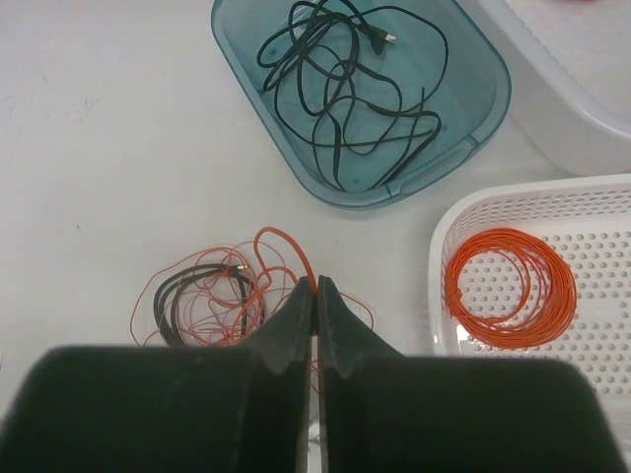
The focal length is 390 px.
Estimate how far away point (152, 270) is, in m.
0.521
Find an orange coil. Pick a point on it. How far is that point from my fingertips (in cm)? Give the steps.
Where the fingertips would meet: pixel (313, 287), depth ≈ 14.9 cm
Orange coil: pixel (539, 266), depth ≈ 42.3 cm
Forward = object depth − fingertip depth = 42.3 − 14.9 = 27.4 cm
Right of the fingertips ≈ 24.8 cm
Down from the fingertips ≈ 1.0 cm
Distance = √(forward² + right² + down²) = √(27.4² + 24.8² + 1.0²) = 37.0 cm
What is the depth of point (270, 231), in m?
0.498
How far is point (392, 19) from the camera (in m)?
0.502
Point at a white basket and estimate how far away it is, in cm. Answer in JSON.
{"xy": [582, 214], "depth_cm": 41.2}
